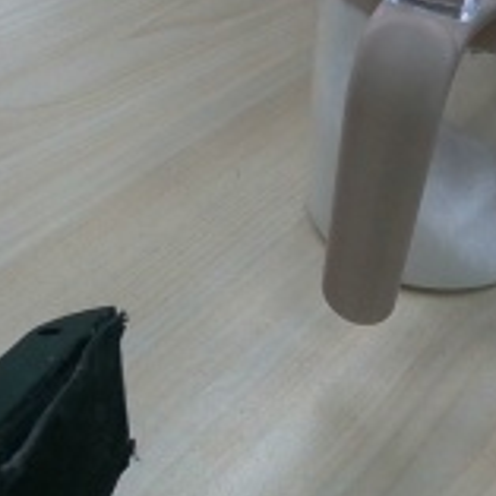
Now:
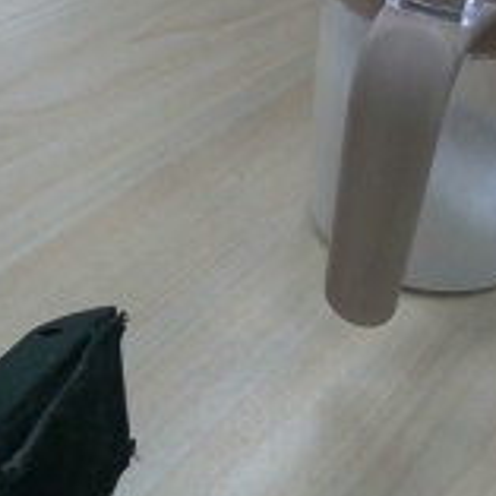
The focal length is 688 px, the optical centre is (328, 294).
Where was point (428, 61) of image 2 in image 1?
[426, 56]
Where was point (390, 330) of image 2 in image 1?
[388, 327]
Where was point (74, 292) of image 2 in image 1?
[70, 289]
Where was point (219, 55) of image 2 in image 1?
[217, 51]
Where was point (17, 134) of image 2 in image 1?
[13, 130]
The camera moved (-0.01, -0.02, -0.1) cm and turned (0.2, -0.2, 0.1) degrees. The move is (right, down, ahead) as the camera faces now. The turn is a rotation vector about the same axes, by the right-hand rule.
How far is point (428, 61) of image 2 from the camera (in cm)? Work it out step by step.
Match in image 1: (426, 56)
Lens distortion: small
With the camera's turn undone = (426, 56) rotated by (-0.2, 0.2, -0.1) degrees = (428, 58)
Shift in y = 58 − 61 = -3 px, too small to triangulate
Estimated depth ≈ 12.0 cm
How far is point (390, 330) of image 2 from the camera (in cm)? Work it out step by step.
Match in image 1: (388, 327)
Lens distortion: small
With the camera's turn undone = (388, 327) rotated by (-0.2, 0.2, -0.1) degrees = (390, 329)
Shift in y = 329 − 330 = -1 px, too small to triangulate
Estimated depth ≈ 19.2 cm
